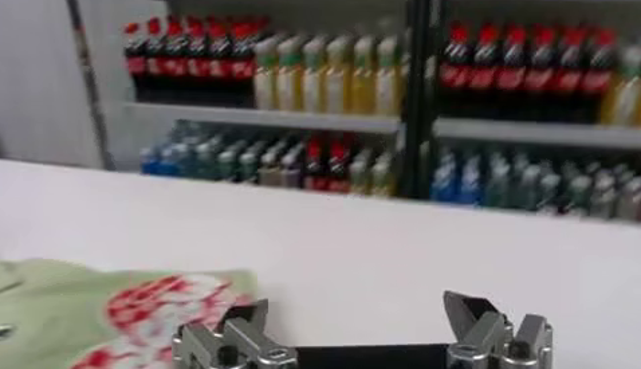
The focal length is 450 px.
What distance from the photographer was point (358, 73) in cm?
127.8

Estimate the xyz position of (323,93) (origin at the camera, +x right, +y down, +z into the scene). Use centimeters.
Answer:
(1.2, -26.3, 131.4)

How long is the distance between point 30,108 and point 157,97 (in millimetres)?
1349

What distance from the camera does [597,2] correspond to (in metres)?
1.29

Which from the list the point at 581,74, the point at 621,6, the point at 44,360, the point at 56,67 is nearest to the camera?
the point at 44,360

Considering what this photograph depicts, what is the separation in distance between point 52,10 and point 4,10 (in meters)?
0.26

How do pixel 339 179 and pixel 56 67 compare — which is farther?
pixel 56 67

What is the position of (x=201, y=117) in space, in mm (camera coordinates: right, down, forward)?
(-364, -205, 1411)

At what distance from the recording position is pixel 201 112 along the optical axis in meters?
1.40

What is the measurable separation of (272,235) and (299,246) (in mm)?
40

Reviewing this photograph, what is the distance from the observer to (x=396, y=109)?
4.145ft

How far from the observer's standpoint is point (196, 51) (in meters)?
1.38

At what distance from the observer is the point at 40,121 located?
241.3 centimetres

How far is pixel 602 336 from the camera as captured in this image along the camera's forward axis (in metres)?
0.34

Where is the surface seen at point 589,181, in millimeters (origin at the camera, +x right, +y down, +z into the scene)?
(750, -8, 1191)

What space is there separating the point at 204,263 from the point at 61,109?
2.29 m

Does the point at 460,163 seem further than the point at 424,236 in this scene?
Yes

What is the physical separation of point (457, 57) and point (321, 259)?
0.91 meters

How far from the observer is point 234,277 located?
1.381 feet

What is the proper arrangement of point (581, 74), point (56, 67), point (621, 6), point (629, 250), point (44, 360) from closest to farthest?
1. point (44, 360)
2. point (629, 250)
3. point (581, 74)
4. point (621, 6)
5. point (56, 67)

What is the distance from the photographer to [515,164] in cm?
127.8

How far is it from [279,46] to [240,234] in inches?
36.20

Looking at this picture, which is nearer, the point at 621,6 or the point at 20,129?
the point at 621,6
